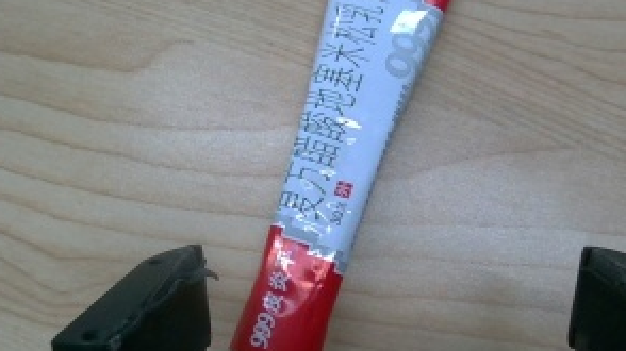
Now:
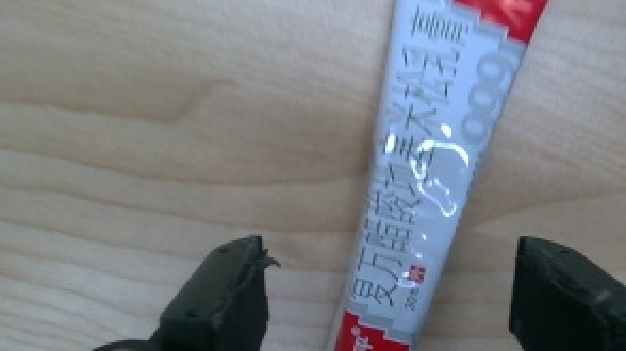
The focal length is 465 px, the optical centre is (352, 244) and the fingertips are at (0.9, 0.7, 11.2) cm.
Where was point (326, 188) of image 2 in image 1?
[267, 134]
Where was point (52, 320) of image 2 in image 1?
out of view
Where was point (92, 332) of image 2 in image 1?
[7, 277]
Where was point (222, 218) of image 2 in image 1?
[165, 160]
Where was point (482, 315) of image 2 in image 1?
[423, 273]
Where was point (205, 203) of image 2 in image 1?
[150, 145]
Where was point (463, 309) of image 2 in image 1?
[402, 265]
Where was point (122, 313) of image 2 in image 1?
[44, 256]
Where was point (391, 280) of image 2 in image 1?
[317, 193]
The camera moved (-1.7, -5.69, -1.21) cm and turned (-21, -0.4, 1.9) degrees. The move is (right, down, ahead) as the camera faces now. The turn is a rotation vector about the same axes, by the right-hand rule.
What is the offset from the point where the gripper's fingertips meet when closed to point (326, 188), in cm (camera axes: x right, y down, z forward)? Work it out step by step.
Same point in image 1: (267, 134)
Lens distortion: small
Without the rotation = (267, 134) rotated by (21, 0.4, -1.9) degrees = (248, -69)
Disparity in y = -69 − 188 = -257 px
Pixels from centre = -69 − 244 = -313 px
Depth = (focal length × move down − pixels from centre × move ahead) / disparity = (465 × (-5.69) − (-313) × (-1.21)) / (-257) = (-2645.85 − 378.73) / (-257) = -3024.58 / (-257) = 11.8 cm
Right of the camera = (x − centre x) × depth / focal length = (326 − 352) × 11.8 / 465 = -0.7 cm
Down from the camera = (y − centre y) × depth / focal length = (188 − 244) × 11.8 / 465 = -1.4 cm
From the fingertips = (right, down, depth) − fingertips = (-0.7, -1.4, 11.8) − (0.9, 0.7, 11.2) = (-1.6, -2.1, 0.6) cm
Between the fingers? maybe
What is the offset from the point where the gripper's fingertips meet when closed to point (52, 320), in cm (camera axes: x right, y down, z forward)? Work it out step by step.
Same point in image 1: out of view, so can't triangulate
Depth ≈ 12.7 cm
Right of the camera = (x − centre x) × depth / focal length = (52 − 352) × 12.7 / 465 = -8.2 cm
Down from the camera = (y − centre y) × depth / focal length = (320 − 244) × 12.7 / 465 = 2.1 cm
From the fingertips = (right, down, depth) − fingertips = (-8.2, 2.1, 12.7) − (0.9, 0.7, 11.2) = (-9.1, 1.4, 1.5) cm
Between the fingers? no
